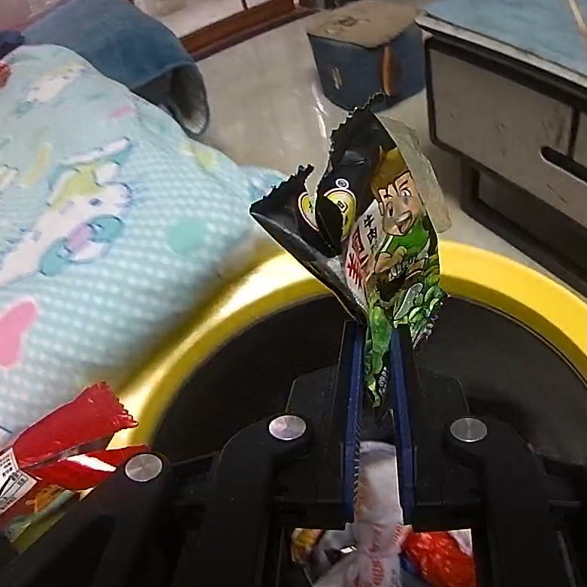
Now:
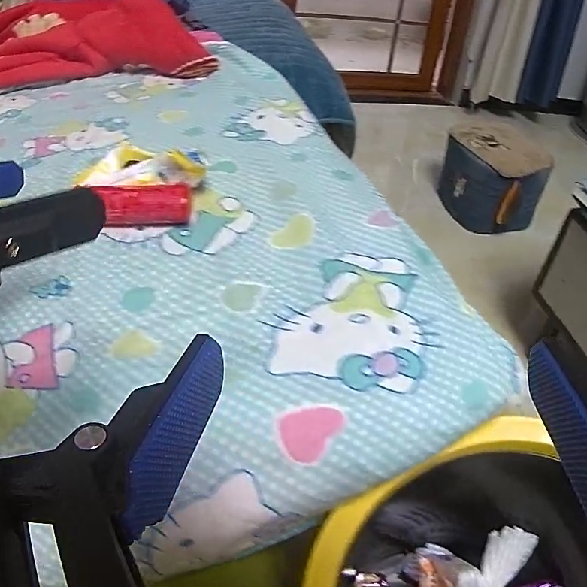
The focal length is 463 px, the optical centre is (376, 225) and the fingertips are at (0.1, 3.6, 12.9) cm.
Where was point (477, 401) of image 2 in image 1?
[192, 241]
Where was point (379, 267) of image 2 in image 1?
[103, 154]
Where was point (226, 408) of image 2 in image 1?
out of view
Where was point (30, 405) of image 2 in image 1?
out of view
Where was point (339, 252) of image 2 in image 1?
[65, 160]
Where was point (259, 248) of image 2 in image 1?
[12, 193]
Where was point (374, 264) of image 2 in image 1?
[98, 154]
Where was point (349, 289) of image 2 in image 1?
[64, 186]
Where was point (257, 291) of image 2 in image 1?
out of view
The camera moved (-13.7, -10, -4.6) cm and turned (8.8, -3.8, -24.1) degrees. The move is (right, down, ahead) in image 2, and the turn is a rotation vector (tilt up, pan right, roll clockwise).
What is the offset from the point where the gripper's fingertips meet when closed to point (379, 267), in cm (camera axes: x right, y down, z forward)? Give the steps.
Match in image 1: (103, 154)
Lens distortion: too large to triangulate
Depth by eye ≈ 32.6 cm
Right of the camera = (x - centre x) * depth / focal length = (379 - 376) * 32.6 / 463 = 0.2 cm
Down from the camera = (y - centre y) * depth / focal length = (267 - 225) * 32.6 / 463 = 3.0 cm
From the fingertips = (right, down, depth) - fingertips = (0.2, 3.0, 32.6) - (0.1, 3.6, 12.9) = (0.1, -0.6, 19.7) cm
Between the fingers? no
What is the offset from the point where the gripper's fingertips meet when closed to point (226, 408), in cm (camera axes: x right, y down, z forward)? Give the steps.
Match in image 1: out of view, so can't triangulate
Depth by eye ≈ 21.1 cm
Right of the camera ≈ -7.5 cm
Down from the camera ≈ 9.2 cm
From the fingertips = (right, down, depth) - fingertips = (-7.5, 9.2, 21.1) - (0.1, 3.6, 12.9) = (-7.6, 5.6, 8.2) cm
Between the fingers? no
